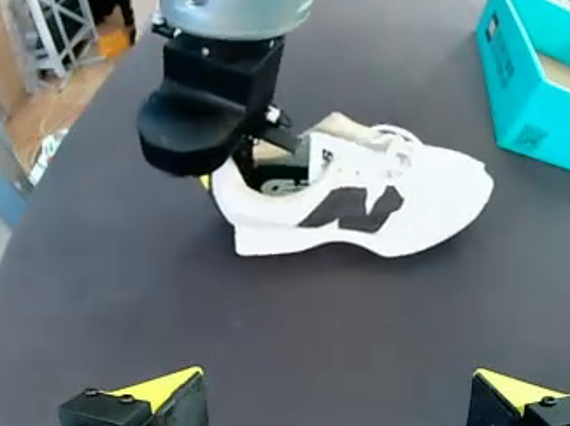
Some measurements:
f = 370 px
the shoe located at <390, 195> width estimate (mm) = 120
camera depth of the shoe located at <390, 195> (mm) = 342
